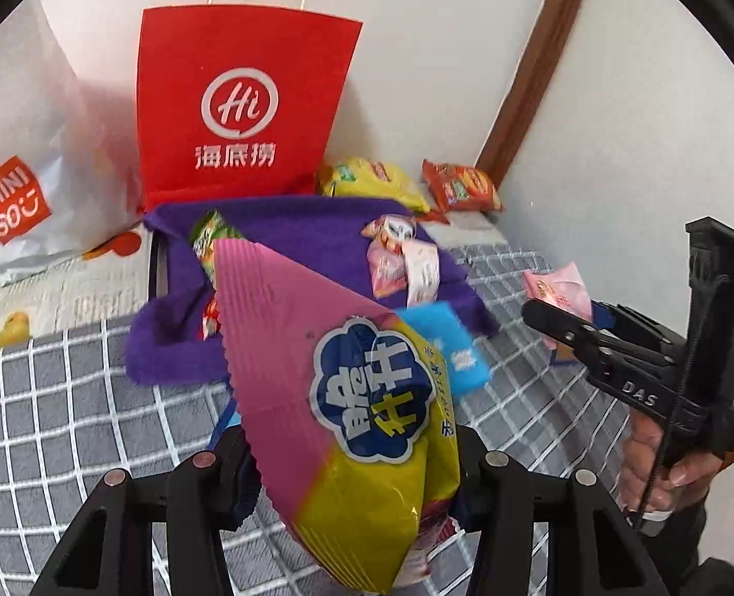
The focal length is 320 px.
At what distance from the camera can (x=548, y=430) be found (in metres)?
0.289

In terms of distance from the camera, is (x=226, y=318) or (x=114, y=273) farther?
(x=114, y=273)

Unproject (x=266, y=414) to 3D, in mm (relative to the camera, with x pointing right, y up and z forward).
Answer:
(-23, -26, 66)

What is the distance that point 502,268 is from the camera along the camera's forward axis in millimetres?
484

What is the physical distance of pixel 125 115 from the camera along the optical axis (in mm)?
281

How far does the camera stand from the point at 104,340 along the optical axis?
0.669 ft

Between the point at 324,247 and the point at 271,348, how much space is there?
0.317 m

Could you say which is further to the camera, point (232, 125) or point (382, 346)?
point (232, 125)

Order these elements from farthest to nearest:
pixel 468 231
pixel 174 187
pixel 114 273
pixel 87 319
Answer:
pixel 468 231, pixel 174 187, pixel 114 273, pixel 87 319

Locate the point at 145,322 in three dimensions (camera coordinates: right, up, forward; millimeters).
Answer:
(-170, -16, 202)

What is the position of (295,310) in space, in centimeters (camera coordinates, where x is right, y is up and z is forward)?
(-1.8, -0.3, 7.7)

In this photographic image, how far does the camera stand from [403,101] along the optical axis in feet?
1.638

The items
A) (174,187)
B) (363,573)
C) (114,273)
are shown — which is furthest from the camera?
(174,187)

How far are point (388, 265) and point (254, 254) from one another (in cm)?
27.6

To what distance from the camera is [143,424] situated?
182 millimetres

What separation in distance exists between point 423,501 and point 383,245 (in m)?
0.302

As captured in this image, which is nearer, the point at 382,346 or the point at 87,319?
the point at 382,346

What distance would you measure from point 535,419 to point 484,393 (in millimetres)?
73

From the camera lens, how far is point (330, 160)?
0.466m

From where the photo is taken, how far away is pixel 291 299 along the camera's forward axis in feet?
0.256

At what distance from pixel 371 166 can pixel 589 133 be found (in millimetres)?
466

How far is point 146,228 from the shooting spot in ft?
0.986

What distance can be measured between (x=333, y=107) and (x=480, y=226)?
14.85 inches
